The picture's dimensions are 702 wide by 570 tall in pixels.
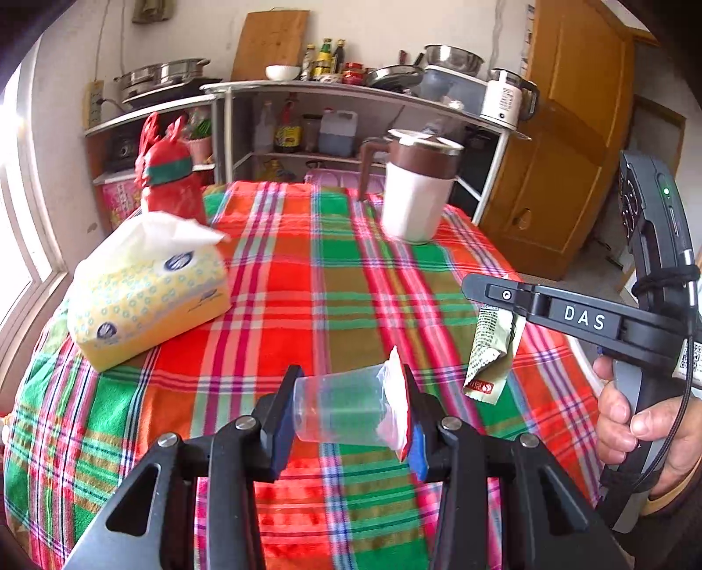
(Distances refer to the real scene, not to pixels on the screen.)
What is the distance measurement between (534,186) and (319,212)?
47.25 inches

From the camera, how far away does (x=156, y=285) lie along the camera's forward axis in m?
0.151

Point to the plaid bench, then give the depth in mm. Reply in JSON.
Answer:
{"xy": [342, 285], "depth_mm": 254}

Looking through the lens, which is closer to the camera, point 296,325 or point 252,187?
point 296,325

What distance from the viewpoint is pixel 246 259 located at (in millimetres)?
263

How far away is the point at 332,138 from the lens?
1.016 meters

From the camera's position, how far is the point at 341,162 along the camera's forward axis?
1.116 meters

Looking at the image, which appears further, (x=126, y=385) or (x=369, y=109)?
(x=369, y=109)

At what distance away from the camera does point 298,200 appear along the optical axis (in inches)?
14.70

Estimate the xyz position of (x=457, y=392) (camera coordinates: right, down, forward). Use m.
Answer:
(0.084, 0.069, 0.185)

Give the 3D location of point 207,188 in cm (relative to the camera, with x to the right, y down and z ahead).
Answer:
(-22.8, -18.5, 37.1)

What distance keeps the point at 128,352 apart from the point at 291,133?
1.130 m

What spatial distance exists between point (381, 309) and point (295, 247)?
0.402 ft

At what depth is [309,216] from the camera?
347mm

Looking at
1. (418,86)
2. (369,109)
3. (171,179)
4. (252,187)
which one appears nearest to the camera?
(171,179)

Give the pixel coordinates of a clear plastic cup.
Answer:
(340, 410)

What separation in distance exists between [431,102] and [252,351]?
91.2 centimetres

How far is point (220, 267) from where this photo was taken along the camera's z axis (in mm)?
182

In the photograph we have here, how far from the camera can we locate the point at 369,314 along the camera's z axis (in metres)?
0.231
